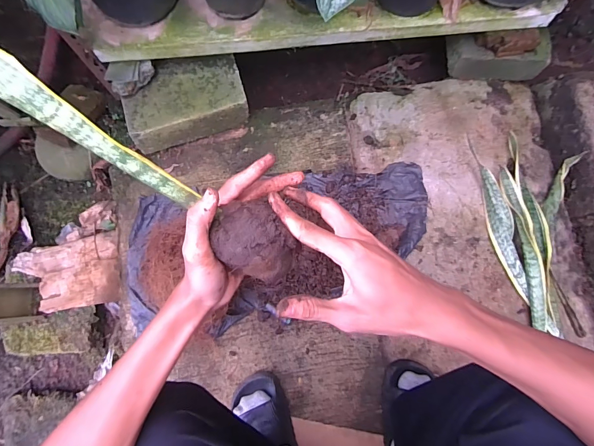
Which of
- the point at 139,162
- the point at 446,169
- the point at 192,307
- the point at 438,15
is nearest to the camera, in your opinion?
the point at 139,162

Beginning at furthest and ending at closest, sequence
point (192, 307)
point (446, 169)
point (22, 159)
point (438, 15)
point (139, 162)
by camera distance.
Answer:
point (22, 159)
point (446, 169)
point (438, 15)
point (192, 307)
point (139, 162)

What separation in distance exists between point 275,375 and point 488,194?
0.60 meters

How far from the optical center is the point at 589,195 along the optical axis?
838 millimetres

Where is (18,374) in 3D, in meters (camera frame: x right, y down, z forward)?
(-0.632, 0.344, 0.781)

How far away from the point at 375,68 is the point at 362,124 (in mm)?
257

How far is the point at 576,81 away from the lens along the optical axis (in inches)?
34.69

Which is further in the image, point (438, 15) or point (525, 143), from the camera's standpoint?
point (525, 143)

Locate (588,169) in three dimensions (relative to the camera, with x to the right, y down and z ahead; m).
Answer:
(0.709, -0.129, 0.836)

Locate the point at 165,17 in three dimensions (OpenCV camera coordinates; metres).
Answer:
(-0.272, -0.423, 0.710)

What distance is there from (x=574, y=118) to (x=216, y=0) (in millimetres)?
884

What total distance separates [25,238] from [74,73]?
0.54m

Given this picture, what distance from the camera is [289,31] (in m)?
0.70

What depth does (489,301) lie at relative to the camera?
0.74 meters

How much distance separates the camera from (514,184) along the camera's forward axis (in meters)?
0.76

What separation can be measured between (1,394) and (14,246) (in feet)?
1.10

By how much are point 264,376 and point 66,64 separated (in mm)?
1067

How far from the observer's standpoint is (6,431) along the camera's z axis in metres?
0.71

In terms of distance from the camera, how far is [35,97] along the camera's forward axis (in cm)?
22.4

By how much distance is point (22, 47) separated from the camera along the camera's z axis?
3.323ft

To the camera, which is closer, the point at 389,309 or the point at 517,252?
the point at 389,309

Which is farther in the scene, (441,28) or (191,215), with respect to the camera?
(441,28)

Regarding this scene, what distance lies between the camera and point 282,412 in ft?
2.16
